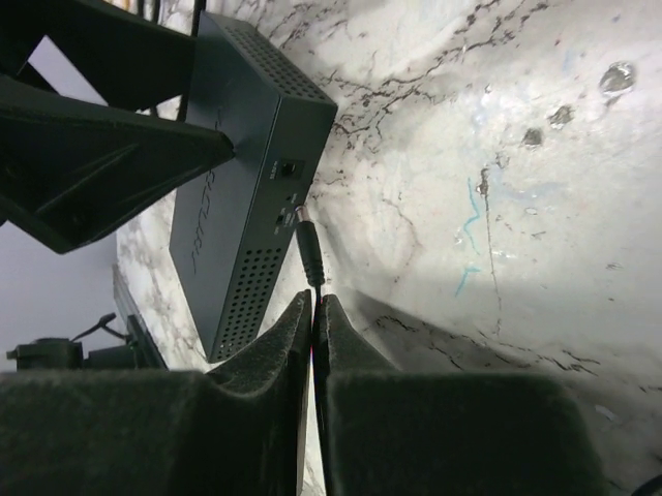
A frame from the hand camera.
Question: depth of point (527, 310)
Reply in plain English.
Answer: I'd say 9.9 centimetres.

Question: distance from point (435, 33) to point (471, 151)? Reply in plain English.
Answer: Looks like 3.7 centimetres.

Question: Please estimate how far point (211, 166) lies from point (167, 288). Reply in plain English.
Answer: ~27.6 centimetres

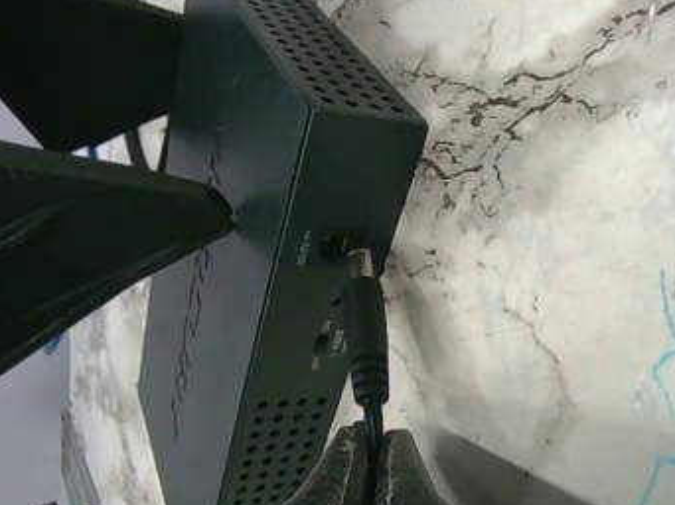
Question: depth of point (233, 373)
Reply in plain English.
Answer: I'd say 18.5 centimetres.

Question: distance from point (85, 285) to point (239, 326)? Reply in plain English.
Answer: Looks like 3.9 centimetres.

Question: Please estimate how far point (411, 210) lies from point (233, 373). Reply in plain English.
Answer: ~6.0 centimetres

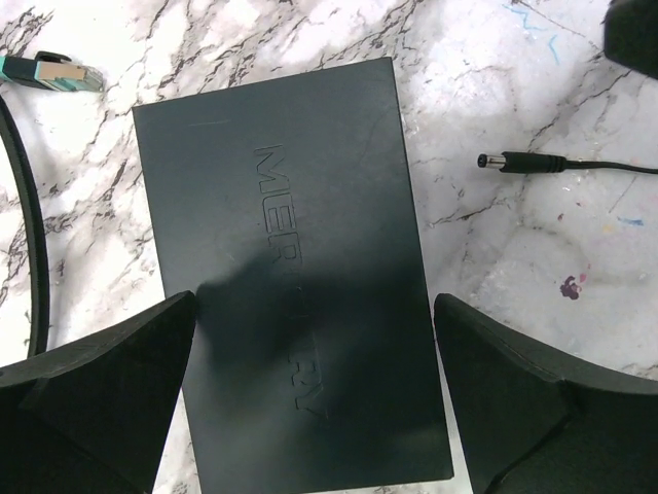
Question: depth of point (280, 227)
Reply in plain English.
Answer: I'd say 15.0 centimetres.

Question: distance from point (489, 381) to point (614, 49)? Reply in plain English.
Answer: Looks like 7.8 centimetres.

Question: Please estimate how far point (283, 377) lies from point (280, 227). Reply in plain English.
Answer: ~5.7 centimetres

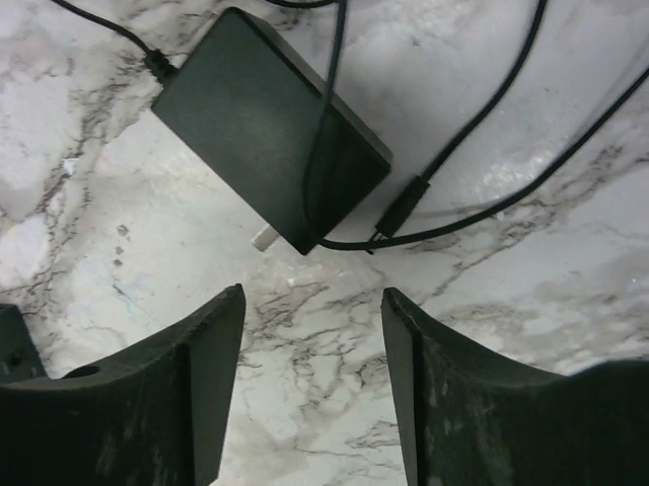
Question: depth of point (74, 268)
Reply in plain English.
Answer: I'd say 20.6 centimetres.

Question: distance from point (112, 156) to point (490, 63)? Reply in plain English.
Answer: Looks like 15.9 centimetres.

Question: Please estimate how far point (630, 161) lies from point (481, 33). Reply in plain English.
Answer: ~6.9 centimetres

